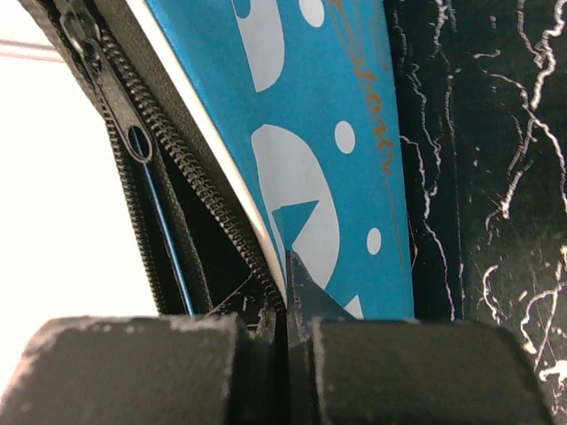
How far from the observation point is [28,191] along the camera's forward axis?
585 mm

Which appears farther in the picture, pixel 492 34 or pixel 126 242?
pixel 126 242

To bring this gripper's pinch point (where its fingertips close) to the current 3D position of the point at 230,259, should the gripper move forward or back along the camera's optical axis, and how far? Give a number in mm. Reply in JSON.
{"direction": "back", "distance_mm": 35}

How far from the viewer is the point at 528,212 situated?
7.61 inches

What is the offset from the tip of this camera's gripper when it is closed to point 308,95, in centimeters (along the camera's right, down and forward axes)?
(1.2, -7.4, 0.6)

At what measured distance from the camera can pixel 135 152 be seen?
0.100 m

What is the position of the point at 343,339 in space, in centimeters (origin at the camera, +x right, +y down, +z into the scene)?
(0.5, 1.2, 3.3)

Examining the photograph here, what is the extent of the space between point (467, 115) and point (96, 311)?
2.258ft

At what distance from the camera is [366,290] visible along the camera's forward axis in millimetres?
197

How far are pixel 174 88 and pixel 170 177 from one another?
0.025 metres

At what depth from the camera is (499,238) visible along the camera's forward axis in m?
0.207

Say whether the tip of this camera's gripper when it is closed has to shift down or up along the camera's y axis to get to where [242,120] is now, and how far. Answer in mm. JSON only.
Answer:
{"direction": "up", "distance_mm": 51}

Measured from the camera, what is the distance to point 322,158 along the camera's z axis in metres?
0.163

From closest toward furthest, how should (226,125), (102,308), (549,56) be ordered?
(226,125), (549,56), (102,308)

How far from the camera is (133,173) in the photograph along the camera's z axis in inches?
4.10

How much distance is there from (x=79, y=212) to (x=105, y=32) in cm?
63.6

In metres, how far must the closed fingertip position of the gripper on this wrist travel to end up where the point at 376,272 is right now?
0.081

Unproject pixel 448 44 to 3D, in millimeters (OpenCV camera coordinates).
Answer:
(100, -106, 213)

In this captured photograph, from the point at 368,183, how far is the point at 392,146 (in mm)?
43

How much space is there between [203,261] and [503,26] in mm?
204

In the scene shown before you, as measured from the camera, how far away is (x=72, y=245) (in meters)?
0.625

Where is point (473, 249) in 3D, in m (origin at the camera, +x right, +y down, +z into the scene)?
(0.119, 0.021, 0.220)

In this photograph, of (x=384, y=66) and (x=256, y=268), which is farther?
(x=384, y=66)

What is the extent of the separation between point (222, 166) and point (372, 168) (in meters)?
0.122

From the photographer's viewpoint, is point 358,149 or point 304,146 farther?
point 358,149

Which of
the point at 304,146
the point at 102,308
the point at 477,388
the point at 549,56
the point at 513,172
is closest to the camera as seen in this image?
the point at 477,388

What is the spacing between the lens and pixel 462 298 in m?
0.230
